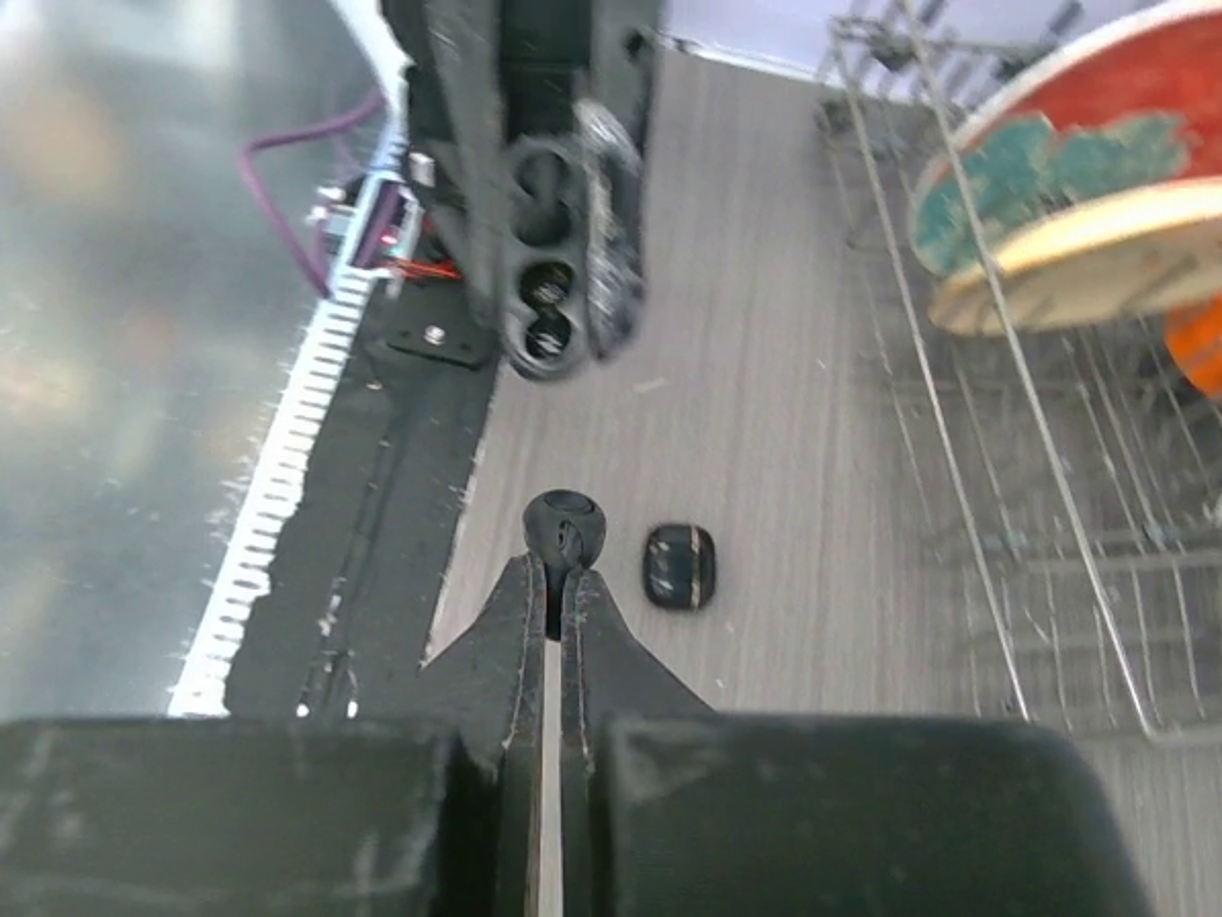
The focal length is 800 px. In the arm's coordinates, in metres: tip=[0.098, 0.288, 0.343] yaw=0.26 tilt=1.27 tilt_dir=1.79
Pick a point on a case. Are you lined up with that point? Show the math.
Case: pixel (563, 246)
Spot straight below the gripper: (490, 744)
Error right in the picture ~ 0.004 m
Error up in the picture ~ 0.102 m
Picture right, in the arm's axes = (cos(yaw), sin(yaw)) = (cos(0.26), sin(0.26)) = (0.966, 0.257)
Picture up, in the arm's axes = (-sin(yaw), cos(yaw)) = (-0.257, 0.966)
Move = error right * picture right + error up * picture up = 0.004 * (0.966, 0.257) + 0.102 * (-0.257, 0.966) = (-0.022, 0.100) m
Goal = tip + move = (0.098, 0.288) + (-0.022, 0.100) = (0.076, 0.388) m
Distance to move = sqrt((-0.022)**2 + 0.100**2) = 0.102 m
Lined up (within 0.02 m)? 0.102 >= 0.02, so no
